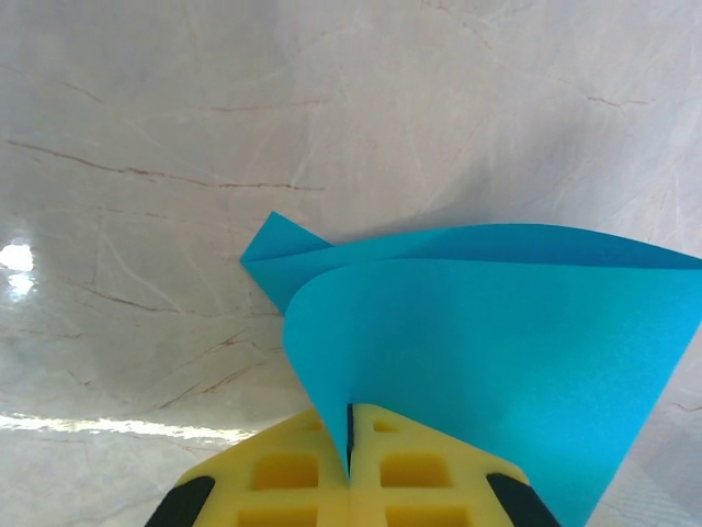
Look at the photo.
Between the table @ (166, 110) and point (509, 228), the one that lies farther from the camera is point (509, 228).
